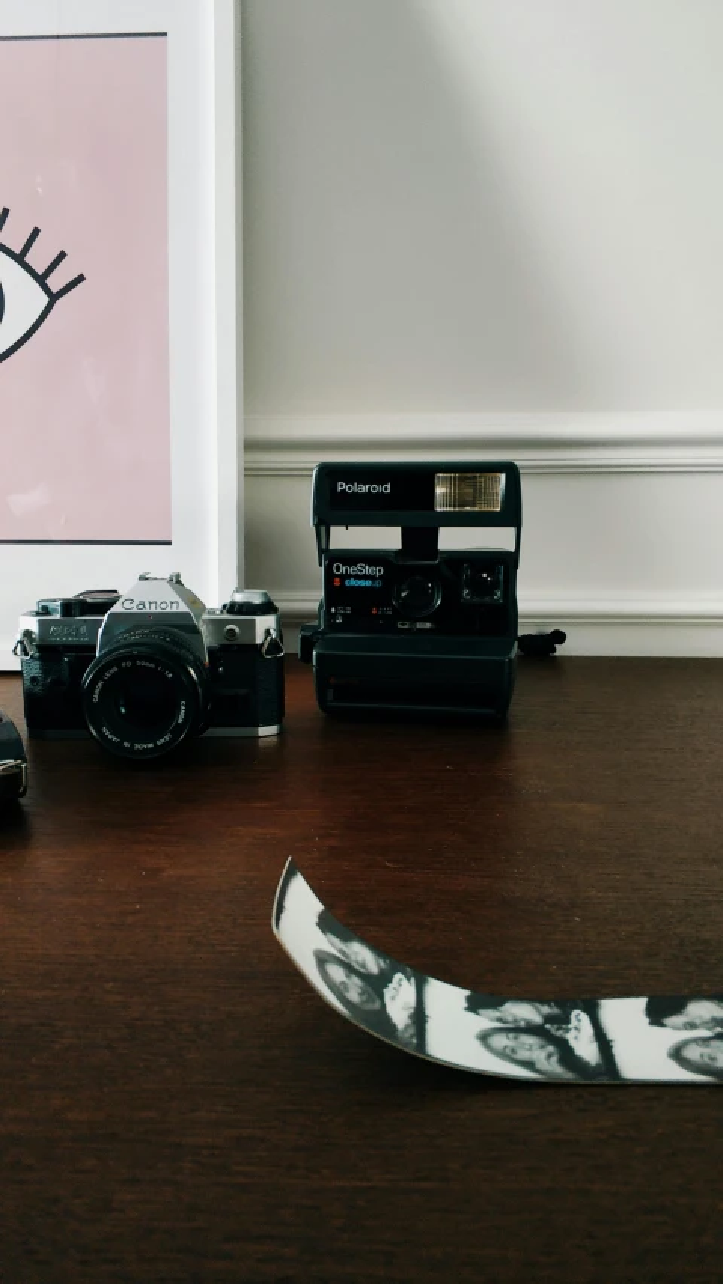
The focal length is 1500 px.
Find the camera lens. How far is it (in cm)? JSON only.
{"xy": [145, 694], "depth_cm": 75.9}
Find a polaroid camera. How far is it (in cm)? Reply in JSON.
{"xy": [414, 592], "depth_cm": 85.0}
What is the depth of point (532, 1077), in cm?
46.7
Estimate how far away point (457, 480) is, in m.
0.852
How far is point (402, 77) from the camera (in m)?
1.032
